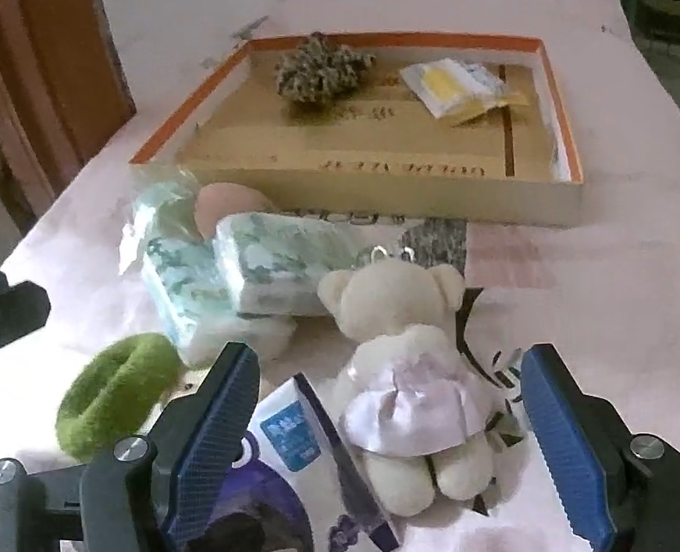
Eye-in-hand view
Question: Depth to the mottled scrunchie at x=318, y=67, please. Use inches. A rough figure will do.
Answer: 16 in, roughly.

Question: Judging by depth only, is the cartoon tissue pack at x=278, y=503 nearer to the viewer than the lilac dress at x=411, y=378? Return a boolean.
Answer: true

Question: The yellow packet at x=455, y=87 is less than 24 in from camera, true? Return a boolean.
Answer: true

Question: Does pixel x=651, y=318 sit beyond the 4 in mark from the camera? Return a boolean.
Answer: true

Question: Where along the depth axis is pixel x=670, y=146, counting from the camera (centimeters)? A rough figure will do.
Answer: I'd say 30 cm.

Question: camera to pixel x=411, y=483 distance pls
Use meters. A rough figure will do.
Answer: It's roughly 0.17 m from the lens.

